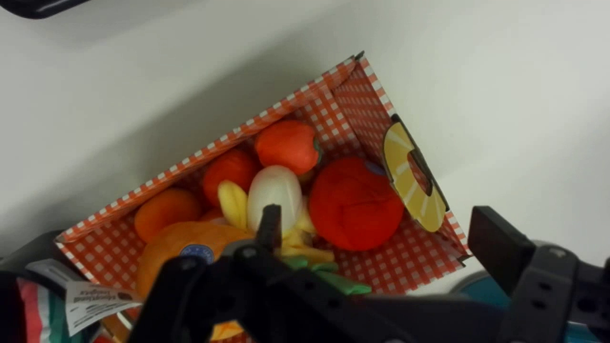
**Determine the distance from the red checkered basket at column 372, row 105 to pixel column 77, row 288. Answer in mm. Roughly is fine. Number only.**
228

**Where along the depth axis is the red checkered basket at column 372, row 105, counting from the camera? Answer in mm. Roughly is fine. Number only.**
249

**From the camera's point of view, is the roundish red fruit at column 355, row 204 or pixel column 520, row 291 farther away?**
roundish red fruit at column 355, row 204

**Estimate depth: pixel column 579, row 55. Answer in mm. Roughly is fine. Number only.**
317

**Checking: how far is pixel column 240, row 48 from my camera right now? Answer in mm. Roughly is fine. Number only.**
311

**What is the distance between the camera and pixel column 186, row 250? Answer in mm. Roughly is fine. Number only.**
244

